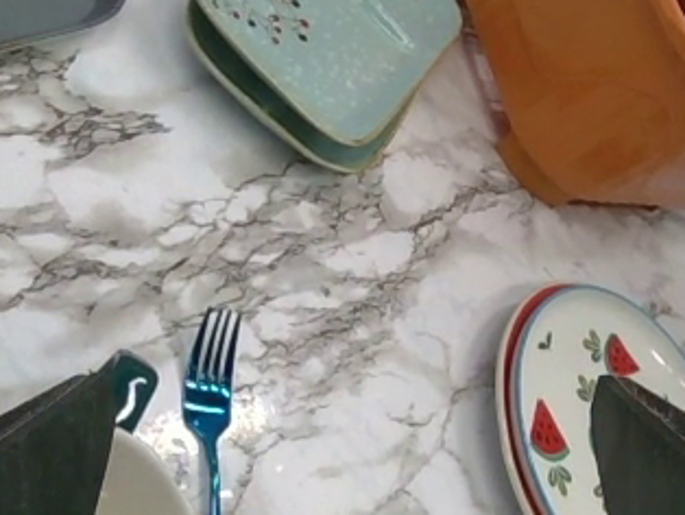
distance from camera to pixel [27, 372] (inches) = 14
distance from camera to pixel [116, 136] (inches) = 17
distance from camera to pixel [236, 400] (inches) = 16
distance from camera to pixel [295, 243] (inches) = 19
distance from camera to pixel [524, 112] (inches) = 24
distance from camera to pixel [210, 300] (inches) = 17
